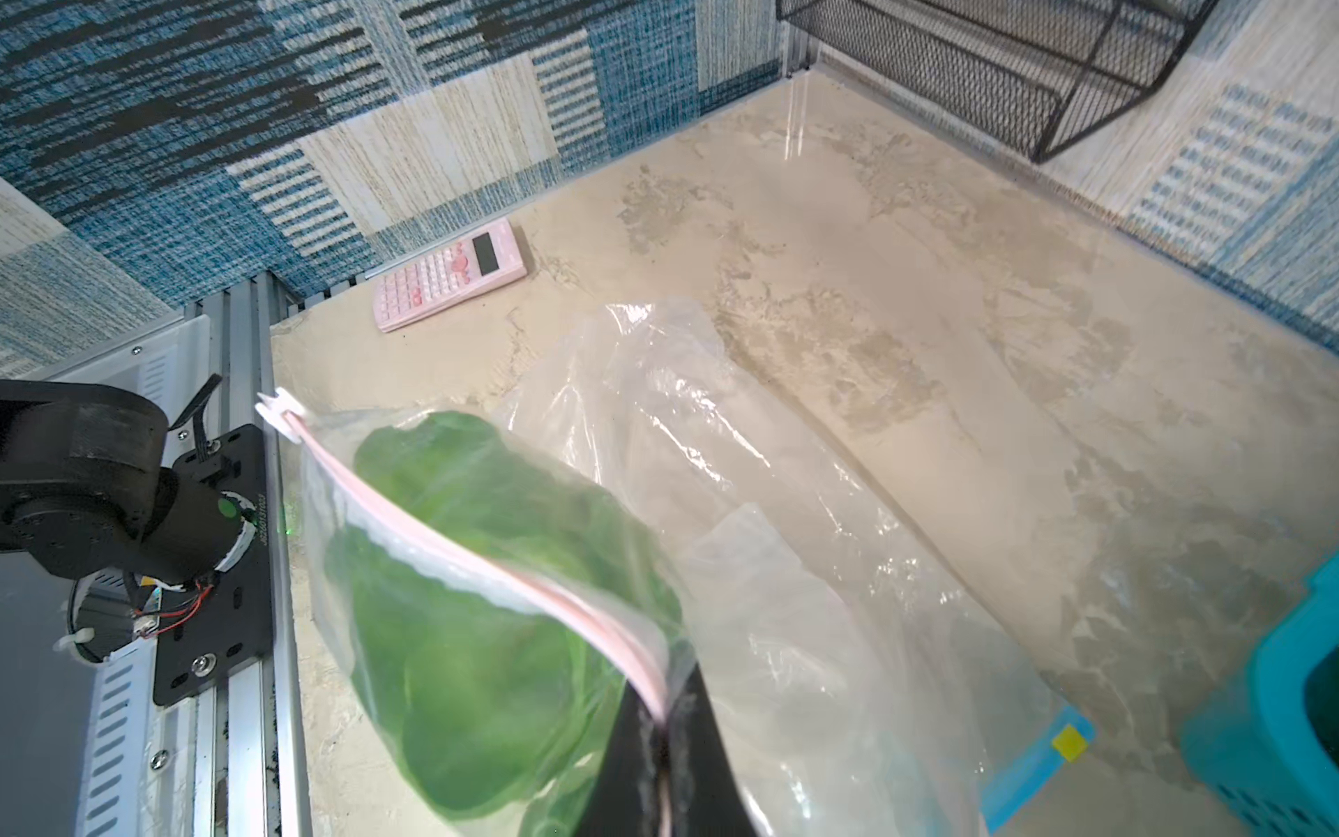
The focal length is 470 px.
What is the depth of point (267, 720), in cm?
30.4
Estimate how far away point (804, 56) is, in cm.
65.4
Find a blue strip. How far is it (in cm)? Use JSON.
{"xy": [1025, 777], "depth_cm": 23.8}
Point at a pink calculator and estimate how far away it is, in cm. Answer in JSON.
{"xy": [476, 263], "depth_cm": 47.7}
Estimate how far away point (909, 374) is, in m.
0.365
